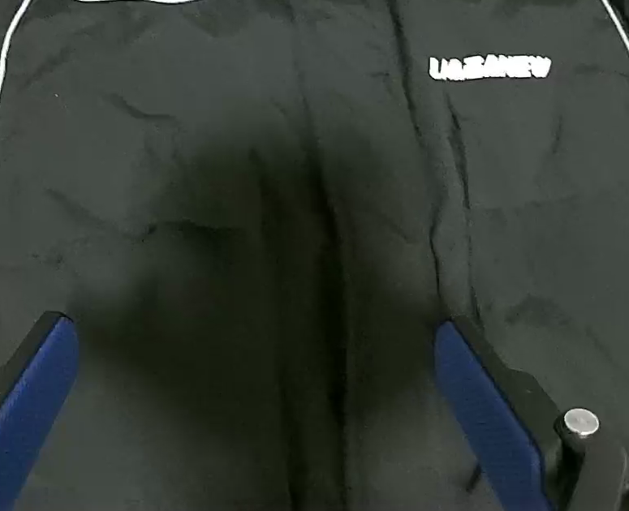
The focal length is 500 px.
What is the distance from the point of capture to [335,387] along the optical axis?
201 millimetres

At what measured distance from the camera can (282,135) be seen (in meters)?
0.212

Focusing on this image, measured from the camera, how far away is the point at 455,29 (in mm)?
225

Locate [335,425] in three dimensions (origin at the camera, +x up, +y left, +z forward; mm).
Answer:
(-71, -10, 200)

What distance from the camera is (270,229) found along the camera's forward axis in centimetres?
20.6

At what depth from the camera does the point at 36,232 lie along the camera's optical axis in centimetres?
19.5

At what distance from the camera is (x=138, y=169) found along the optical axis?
0.667 feet

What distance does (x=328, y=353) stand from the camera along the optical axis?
20.3 centimetres

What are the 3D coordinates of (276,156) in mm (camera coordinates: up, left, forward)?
(42, 16, 210)

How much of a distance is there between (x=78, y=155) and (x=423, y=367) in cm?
17.7

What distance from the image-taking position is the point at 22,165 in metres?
0.199

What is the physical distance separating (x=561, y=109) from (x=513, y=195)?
56 mm

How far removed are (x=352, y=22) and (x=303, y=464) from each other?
20.1 centimetres

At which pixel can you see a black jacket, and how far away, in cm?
[302, 146], 21.2 cm

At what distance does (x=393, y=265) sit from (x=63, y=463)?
16.5 cm
